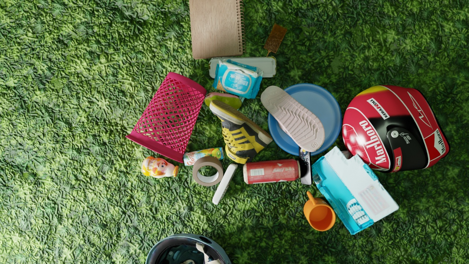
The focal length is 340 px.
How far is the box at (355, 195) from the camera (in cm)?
94.5
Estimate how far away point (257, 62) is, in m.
1.02
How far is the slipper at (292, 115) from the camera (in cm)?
99.9
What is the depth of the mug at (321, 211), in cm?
100.4
